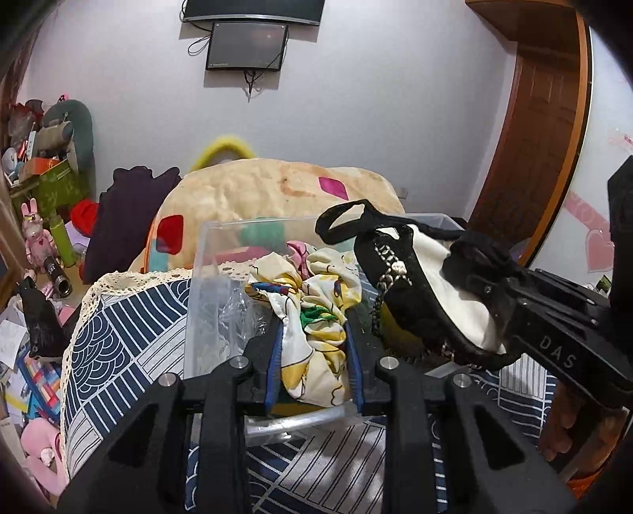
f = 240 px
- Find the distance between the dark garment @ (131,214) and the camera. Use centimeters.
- 46.2 centimetres, roughly.
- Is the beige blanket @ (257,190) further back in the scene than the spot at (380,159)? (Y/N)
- N.
